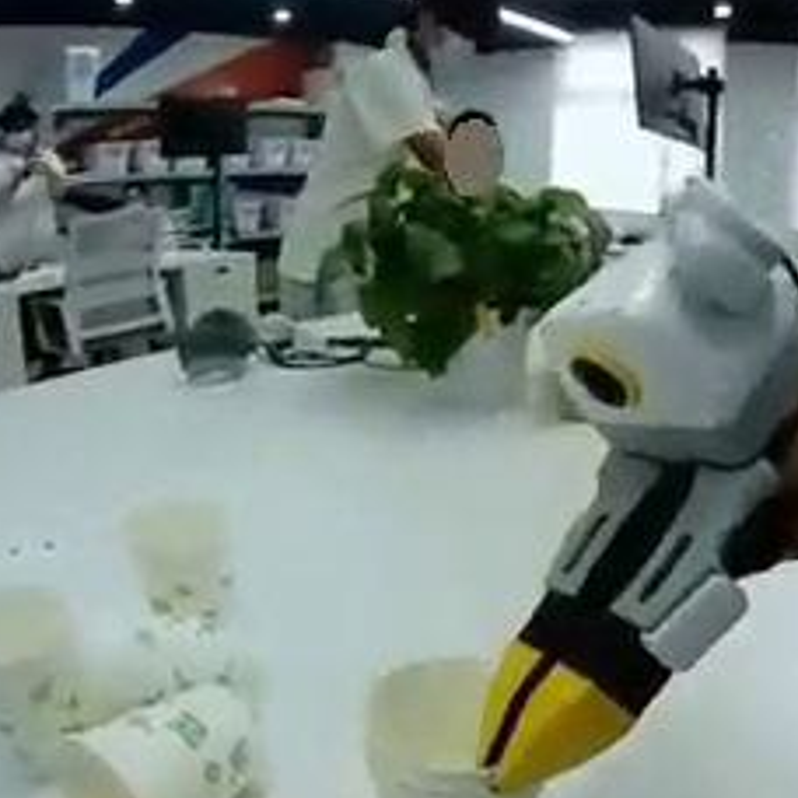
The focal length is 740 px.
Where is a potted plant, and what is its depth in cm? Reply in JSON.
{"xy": [456, 271], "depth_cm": 82.0}
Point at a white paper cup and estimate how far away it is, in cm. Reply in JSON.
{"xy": [176, 540], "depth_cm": 41.5}
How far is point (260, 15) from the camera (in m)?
5.238
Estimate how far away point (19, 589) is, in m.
0.337
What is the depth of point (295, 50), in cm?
583.4
